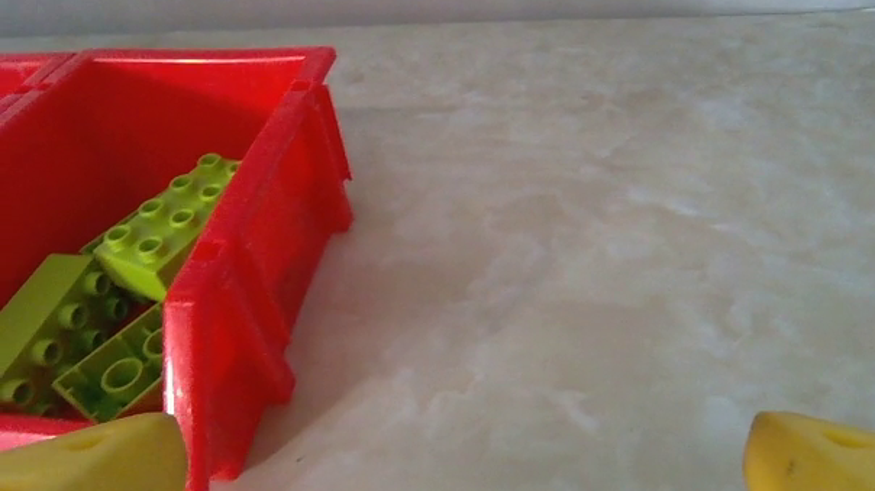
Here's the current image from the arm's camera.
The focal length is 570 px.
Is the long lime-green studded brick at (x=142, y=251) located on the left relative to the gripper in this image? Reply YES or NO.
Answer: YES
fingertips to the green lego at (x=113, y=381) under 100 mm? Reply YES or NO.
Answer: NO
How far in front of the tool tip does the long lime-green studded brick at (x=142, y=251) sit along the tool axis, ignoring sideways offset? Answer in millimetres. A rough figure will do. Digits only.
Answer: 107
